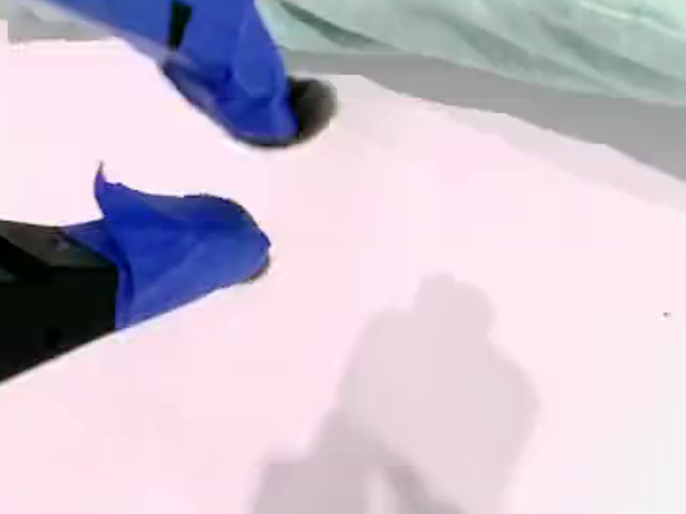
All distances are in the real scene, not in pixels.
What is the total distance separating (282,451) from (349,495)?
0.069 feet

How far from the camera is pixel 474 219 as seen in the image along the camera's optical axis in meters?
0.18

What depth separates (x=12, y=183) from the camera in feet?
0.89

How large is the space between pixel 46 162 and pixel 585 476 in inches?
7.63

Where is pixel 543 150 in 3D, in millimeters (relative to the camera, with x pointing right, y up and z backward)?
(41, 24, -172)

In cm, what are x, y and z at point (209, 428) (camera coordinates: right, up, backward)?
(-3.4, -4.8, -20.6)

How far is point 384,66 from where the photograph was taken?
7.82 inches

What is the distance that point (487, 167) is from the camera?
17.8cm

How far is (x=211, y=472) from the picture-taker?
20.3cm

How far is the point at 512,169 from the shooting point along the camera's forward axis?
0.17 meters

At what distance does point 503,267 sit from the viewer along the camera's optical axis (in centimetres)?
17.2

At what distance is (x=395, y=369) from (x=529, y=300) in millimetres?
34

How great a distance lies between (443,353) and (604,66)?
72mm

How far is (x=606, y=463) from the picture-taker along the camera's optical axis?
0.15m

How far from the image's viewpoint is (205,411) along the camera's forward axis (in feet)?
0.68

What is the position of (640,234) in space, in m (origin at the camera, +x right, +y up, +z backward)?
(0.056, 0.005, -0.158)

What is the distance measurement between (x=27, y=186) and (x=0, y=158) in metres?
0.02

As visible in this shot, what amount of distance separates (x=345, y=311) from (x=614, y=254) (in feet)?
0.20
